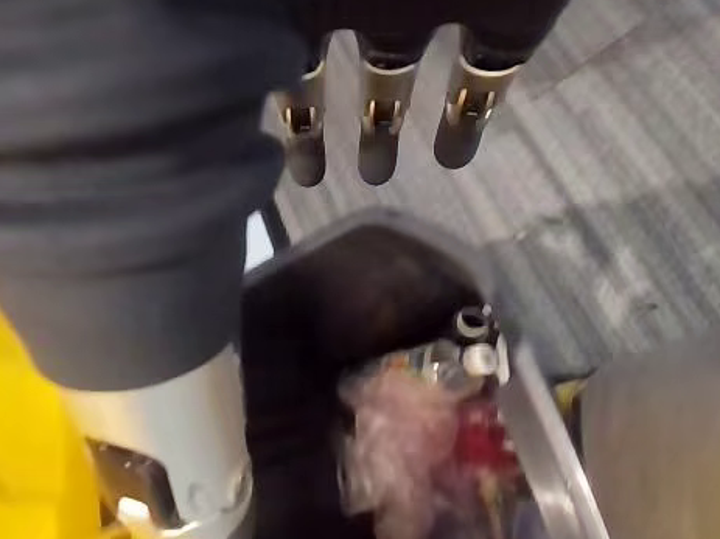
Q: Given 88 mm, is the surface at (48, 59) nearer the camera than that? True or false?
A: true
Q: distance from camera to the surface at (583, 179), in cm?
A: approx. 61.5 cm
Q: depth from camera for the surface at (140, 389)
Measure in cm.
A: approx. 5.7 cm
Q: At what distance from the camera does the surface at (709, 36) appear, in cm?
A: approx. 58.6 cm
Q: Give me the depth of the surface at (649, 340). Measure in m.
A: approx. 0.544 m
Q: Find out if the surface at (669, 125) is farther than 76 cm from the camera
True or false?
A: false
